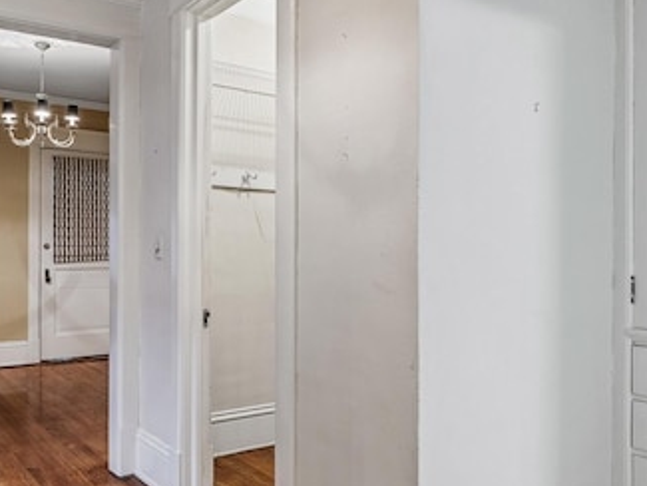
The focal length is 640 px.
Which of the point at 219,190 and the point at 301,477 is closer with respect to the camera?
the point at 301,477

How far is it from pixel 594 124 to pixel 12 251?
575 cm

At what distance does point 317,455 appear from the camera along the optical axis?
213 centimetres

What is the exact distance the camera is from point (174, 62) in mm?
3002

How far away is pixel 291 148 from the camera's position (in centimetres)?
225

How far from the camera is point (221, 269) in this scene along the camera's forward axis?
12.3 feet

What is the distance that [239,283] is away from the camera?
12.6 feet

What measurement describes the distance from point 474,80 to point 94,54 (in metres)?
4.07

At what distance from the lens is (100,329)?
6.91 metres

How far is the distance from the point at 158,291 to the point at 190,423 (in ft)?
2.17

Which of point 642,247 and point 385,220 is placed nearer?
point 385,220

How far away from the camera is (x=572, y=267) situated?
7.43 ft

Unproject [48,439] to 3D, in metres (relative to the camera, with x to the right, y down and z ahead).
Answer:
(-1.74, 1.24, 3.92)

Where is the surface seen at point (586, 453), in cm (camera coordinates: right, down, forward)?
(92, 74, 230)

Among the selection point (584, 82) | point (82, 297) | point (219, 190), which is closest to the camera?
point (584, 82)

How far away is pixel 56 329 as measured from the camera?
659cm

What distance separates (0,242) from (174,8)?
167 inches

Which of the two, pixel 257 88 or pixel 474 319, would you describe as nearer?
pixel 474 319

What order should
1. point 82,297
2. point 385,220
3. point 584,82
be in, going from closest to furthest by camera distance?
1. point 385,220
2. point 584,82
3. point 82,297

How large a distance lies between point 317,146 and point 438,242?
568 mm

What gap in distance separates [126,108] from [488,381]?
2.35 m

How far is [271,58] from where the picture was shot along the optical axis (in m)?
3.98

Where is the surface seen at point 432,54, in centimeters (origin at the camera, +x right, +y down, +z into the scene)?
(30, -52, 182)
